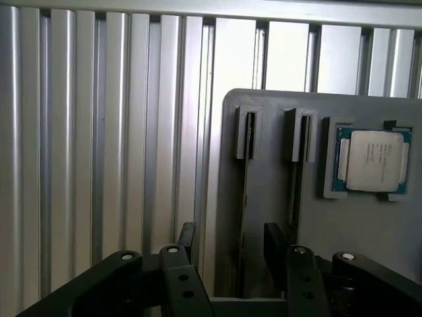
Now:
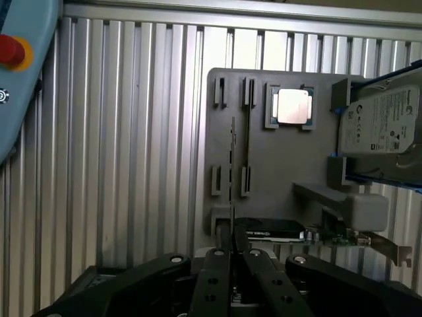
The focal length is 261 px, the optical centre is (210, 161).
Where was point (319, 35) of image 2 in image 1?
[417, 30]
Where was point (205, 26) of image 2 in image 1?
[218, 18]
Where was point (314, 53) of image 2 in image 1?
[408, 62]
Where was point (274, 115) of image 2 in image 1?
[341, 177]
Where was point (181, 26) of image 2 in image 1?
[176, 18]
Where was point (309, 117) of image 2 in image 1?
[402, 180]
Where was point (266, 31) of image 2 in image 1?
[325, 25]
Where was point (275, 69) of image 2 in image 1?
[339, 92]
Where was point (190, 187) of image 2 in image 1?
hidden
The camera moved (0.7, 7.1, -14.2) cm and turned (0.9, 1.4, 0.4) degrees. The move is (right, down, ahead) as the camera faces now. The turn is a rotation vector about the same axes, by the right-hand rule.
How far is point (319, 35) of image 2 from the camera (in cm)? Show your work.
In image 1: (417, 30)
Lens distortion: small
Corrected for the turn = (417, 30) rotated by (-0.9, -1.4, -0.4) degrees = (404, 36)
Disparity in x = 404 − 319 = 85 px
Pixels from centre = 404 − 210 = 194 px
Depth = (focal length × move right − pixels from centre × move ahead) / disparity = (261 × 0.7 − 194 × (-14.2)) / 85 = (182.7 − (-2754.8)) / 85 = 2937.5 / 85 = 34.6 cm
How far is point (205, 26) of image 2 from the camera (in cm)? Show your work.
In image 1: (218, 18)
Lens distortion: small
Corrected for the turn = (218, 18) rotated by (-0.9, -1.4, -0.4) degrees = (211, 23)
Disparity in x = 211 − 205 = 6 px, too small to triangulate
Depth by eye ≈ 33.5 cm
